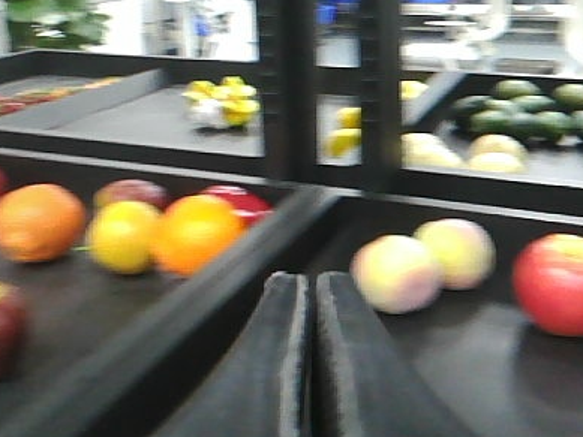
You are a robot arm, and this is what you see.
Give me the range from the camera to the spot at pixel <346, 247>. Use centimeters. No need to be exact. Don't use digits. Eighty-eight centimetres.
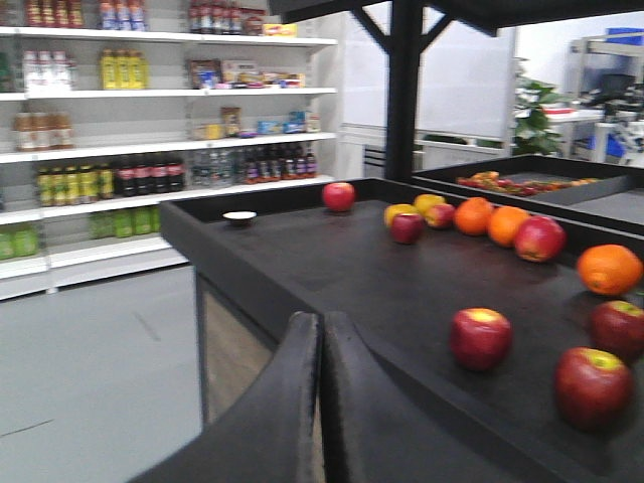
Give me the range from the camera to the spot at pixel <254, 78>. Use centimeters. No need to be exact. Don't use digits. Three hundred twenty-six centimetres.
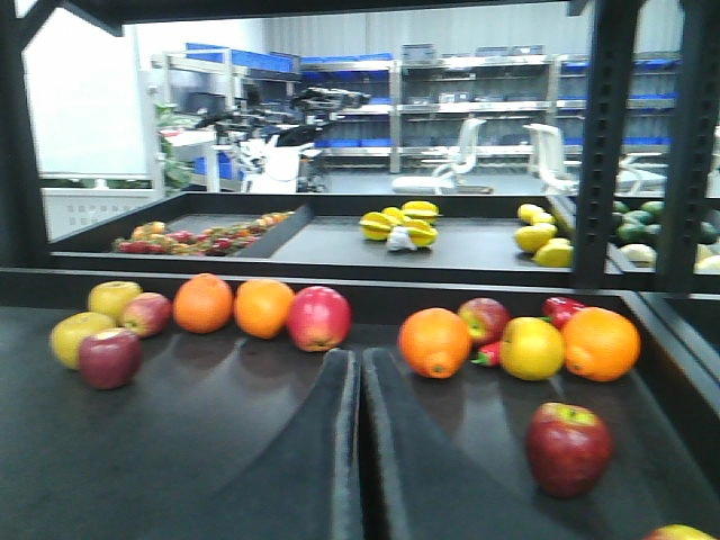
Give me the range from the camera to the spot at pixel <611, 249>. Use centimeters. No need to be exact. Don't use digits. One hundred seven centimetres.
